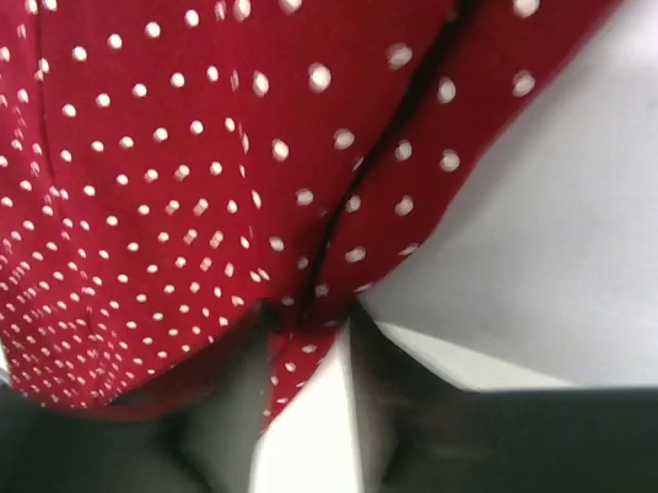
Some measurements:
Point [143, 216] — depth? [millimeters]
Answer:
166 millimeters, roughly.
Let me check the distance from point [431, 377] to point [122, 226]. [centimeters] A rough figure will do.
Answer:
I'd say 13 centimeters.
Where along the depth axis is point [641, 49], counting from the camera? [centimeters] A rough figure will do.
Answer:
Depth: 7 centimeters.
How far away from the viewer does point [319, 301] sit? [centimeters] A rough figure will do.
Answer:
It's roughly 14 centimeters from the lens.
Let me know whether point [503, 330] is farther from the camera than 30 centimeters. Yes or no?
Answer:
no
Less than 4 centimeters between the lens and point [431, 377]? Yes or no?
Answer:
no
